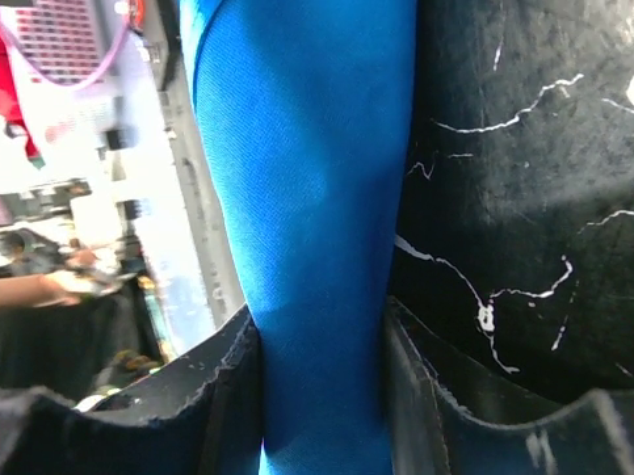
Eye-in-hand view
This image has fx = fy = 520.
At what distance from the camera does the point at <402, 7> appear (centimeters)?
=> 10.6 centimeters
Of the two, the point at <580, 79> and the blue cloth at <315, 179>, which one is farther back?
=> the blue cloth at <315, 179>
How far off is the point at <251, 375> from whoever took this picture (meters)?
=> 0.106 meters
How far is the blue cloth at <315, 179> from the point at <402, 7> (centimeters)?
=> 4.0 centimeters
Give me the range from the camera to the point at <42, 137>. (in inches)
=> 26.5 inches
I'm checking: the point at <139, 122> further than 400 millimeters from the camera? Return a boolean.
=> true
